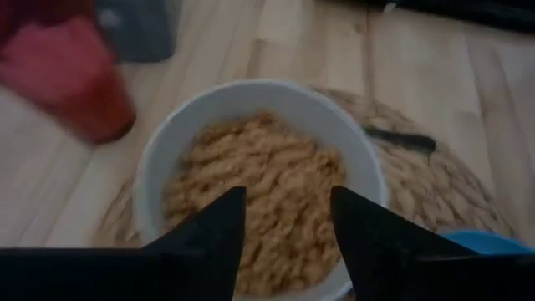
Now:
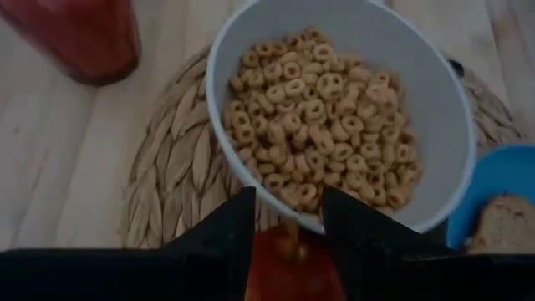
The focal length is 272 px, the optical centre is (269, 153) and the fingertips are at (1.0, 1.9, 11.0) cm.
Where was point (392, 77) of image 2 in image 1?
[333, 157]
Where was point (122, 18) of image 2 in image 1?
[116, 98]
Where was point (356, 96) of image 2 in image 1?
[271, 181]
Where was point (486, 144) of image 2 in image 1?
[454, 223]
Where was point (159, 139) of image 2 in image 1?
[128, 196]
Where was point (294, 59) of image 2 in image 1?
[230, 142]
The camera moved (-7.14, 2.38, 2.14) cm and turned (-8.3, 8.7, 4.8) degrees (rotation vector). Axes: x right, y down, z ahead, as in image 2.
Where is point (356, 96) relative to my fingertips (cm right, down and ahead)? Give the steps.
Match in image 1: (271, 181)
Lens distortion: small
Corrected for the turn = (271, 181) rotated by (8.3, -8.7, -4.8) degrees = (230, 143)
Shift in x = 230 - 356 = -126 px
Pixels from centre = 230 - 269 = -39 px
Depth = (focal length × move right - pixels from centre × move ahead) / shift = (272 × (-7.14) - (-39) × 2.14) / (-126) = (-1942.08 - (-83.46)) / (-126) = -1858.62 / (-126) = 14.8 cm
Right of the camera = (x - centre x) × depth / focal length = (356 - 269) × 14.8 / 272 = 4.7 cm
Down from the camera = (y - centre y) × depth / focal length = (96 - 153) × 14.8 / 272 = -3.1 cm
Offset = (right, down, depth) - fingertips = (4.7, -3.1, 14.8) - (1.0, 1.9, 11.0) = (3.7, -5.0, 3.8) cm
Between the fingers? no
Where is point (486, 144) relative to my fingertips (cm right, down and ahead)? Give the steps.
Match in image 1: (454, 223)
Lens distortion: small
Corrected for the turn = (454, 223) rotated by (8.3, -8.7, -4.8) degrees = (399, 166)
Shift in x = 399 - 486 = -87 px
Pixels from centre = 399 - 269 = 130 px
Depth = (focal length × move right - pixels from centre × move ahead) / shift = (272 × (-7.14) - 130 × 2.14) / (-87) = (-1942.08 - 278.2) / (-87) = -2220.28 / (-87) = 25.5 cm
Right of the camera ≈ 20.7 cm
Down from the camera ≈ -0.9 cm
Offset = (right, down, depth) - fingertips = (20.7, -0.9, 25.5) - (1.0, 1.9, 11.0) = (19.7, -2.8, 14.5) cm
Between the fingers? no
